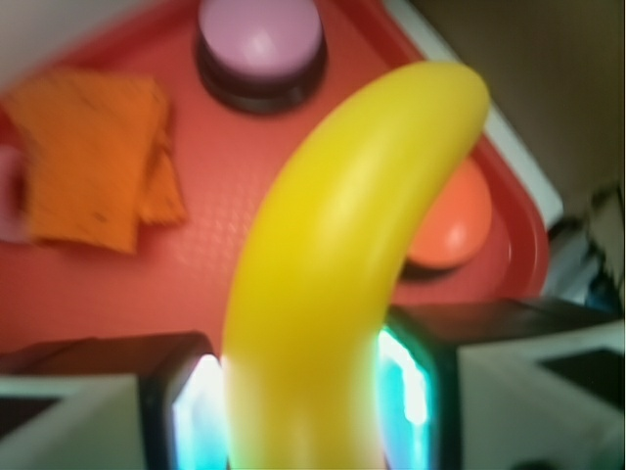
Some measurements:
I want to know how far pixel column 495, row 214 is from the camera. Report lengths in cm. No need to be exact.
22 centimetres
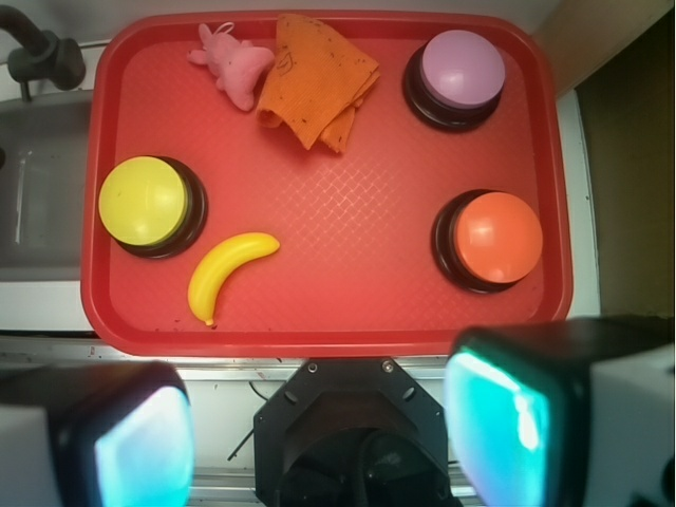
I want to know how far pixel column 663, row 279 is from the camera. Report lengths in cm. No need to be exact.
25 centimetres
